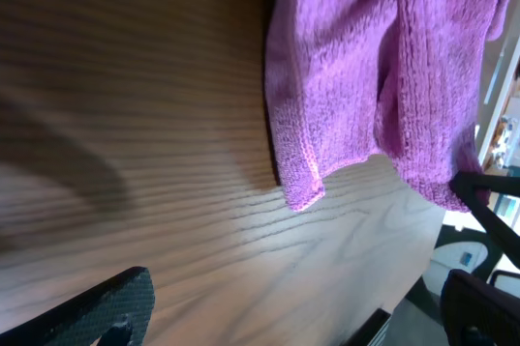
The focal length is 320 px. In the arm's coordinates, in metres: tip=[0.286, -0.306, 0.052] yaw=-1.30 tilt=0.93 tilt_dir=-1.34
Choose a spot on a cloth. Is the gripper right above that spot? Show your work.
Cloth: pixel (382, 110)
Going straight down, the gripper lands at: (168, 211)
Error right in the picture ~ 0.164 m
Error up in the picture ~ 0.007 m
Picture right, in the arm's axes = (cos(yaw), sin(yaw)) = (cos(-1.30), sin(-1.30)) = (0.267, -0.964)
Picture up, in the arm's axes = (-sin(yaw), cos(yaw)) = (0.964, 0.267)
Move = error right * picture right + error up * picture up = 0.164 * (0.267, -0.964) + 0.007 * (0.964, 0.267) = (0.051, -0.156) m
Target = tip + move = (0.286, -0.306) + (0.051, -0.156) = (0.337, -0.462) m
Length of the move = sqrt(0.051**2 + (-0.156)**2) = 0.164 m
Lined up (within 0.02 m)? 0.164 >= 0.02, so no
